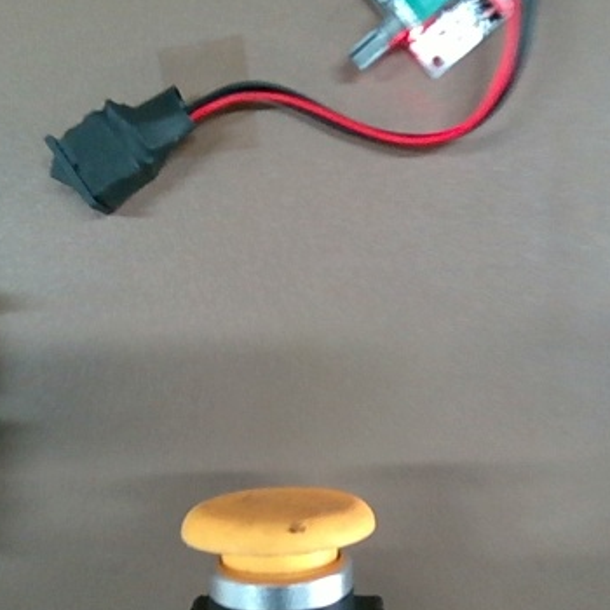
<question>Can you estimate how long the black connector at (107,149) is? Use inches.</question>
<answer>1.4 in</answer>
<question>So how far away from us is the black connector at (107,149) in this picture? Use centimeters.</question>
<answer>17.4 cm</answer>
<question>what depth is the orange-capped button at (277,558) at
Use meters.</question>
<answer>0.126 m</answer>
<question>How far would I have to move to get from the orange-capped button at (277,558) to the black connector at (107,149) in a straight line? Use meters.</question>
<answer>0.115 m</answer>
